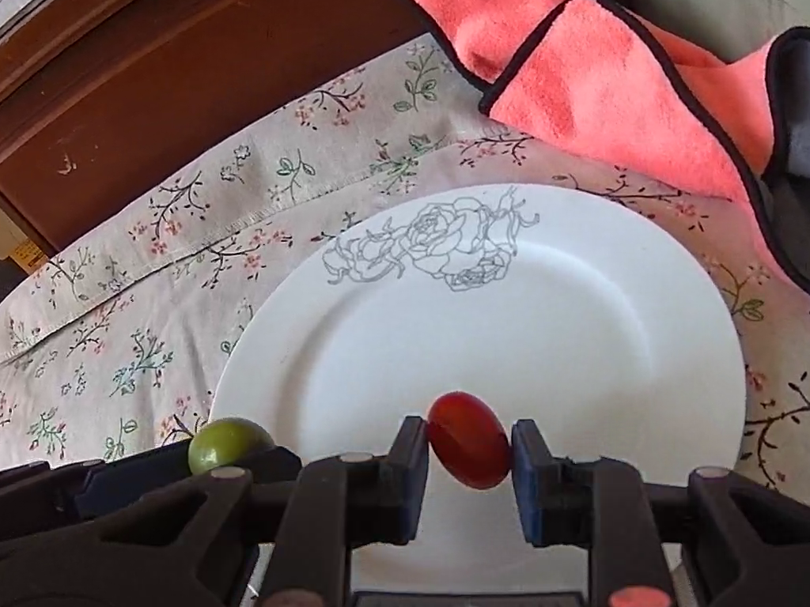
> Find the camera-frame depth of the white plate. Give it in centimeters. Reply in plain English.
23 centimeters.
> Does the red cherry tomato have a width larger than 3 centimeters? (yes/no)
no
